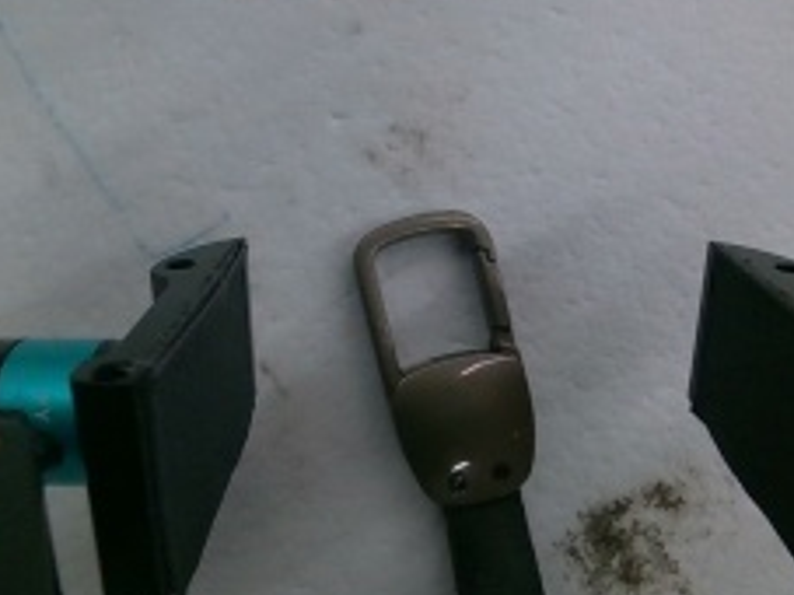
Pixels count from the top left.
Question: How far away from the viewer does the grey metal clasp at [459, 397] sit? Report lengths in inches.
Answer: Maybe 4.4 inches.

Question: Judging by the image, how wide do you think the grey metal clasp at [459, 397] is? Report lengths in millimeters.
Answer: I'd estimate 20 millimeters.

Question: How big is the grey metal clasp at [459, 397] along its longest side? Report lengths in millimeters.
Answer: I'd say 43 millimeters.

